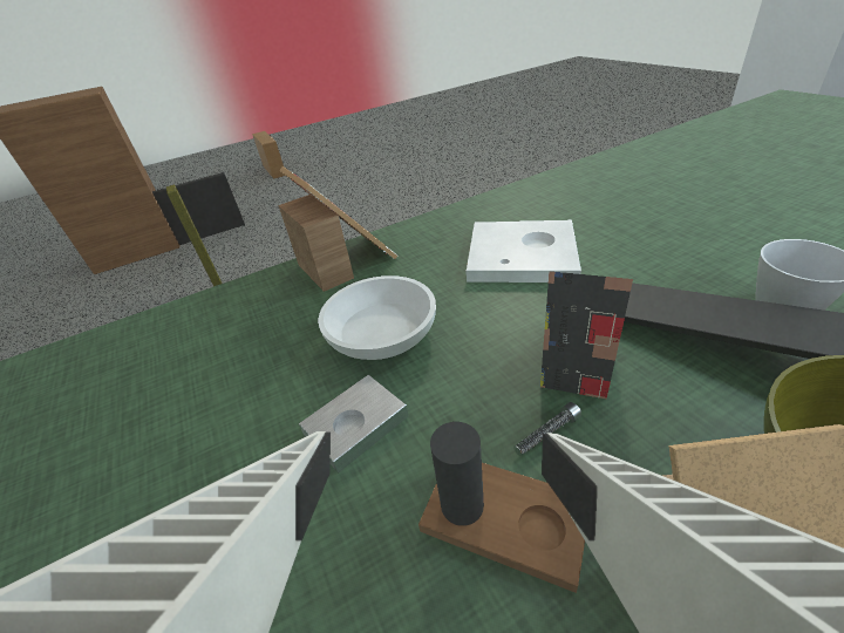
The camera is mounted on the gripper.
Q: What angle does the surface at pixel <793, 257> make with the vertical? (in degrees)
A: 12°
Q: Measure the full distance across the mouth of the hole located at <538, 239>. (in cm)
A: 3.5 centimeters
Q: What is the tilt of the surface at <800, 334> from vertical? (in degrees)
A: 81°
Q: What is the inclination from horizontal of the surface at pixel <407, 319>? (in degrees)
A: 0°
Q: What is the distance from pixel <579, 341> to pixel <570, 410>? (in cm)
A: 4.7 centimeters
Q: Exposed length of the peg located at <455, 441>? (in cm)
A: 6.1 centimeters
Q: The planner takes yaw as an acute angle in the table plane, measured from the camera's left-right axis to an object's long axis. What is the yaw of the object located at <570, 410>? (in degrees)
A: 34°
